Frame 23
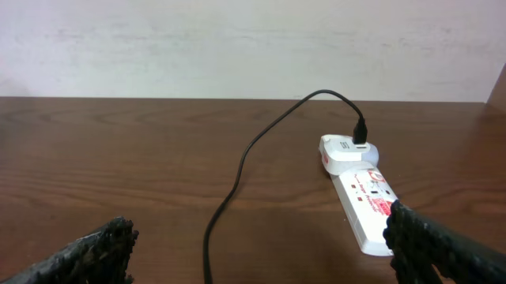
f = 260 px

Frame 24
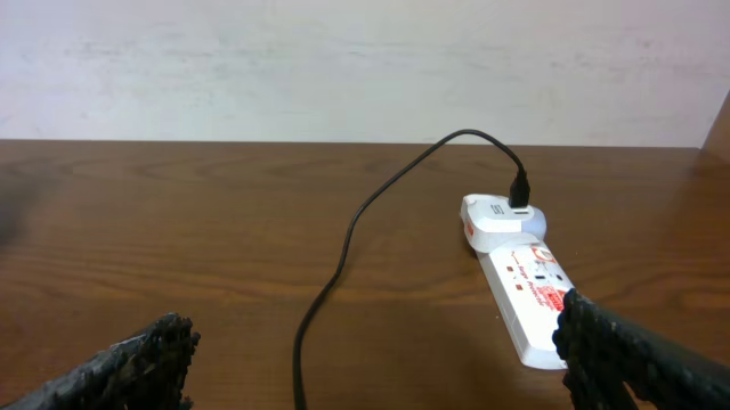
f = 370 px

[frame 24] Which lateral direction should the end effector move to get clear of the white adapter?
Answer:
left
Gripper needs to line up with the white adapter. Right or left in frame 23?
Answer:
right
